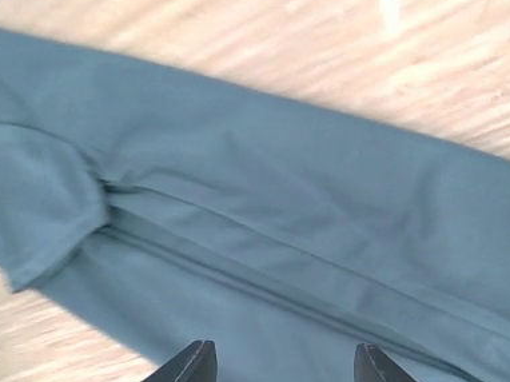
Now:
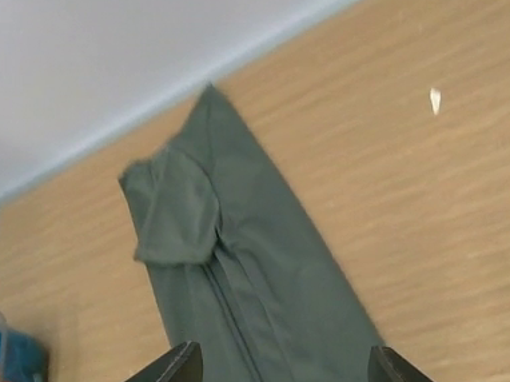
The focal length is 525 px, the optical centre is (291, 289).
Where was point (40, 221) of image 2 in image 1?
out of view
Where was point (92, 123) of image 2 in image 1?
out of view
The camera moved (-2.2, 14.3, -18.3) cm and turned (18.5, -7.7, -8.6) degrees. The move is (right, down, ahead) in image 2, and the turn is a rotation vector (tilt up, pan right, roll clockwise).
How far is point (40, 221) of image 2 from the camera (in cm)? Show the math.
In image 1: out of view, so can't triangulate
Depth by eye ≈ 87.4 cm
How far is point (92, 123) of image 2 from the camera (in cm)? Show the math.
In image 1: out of view, so can't triangulate
Depth by eye ≈ 83.4 cm
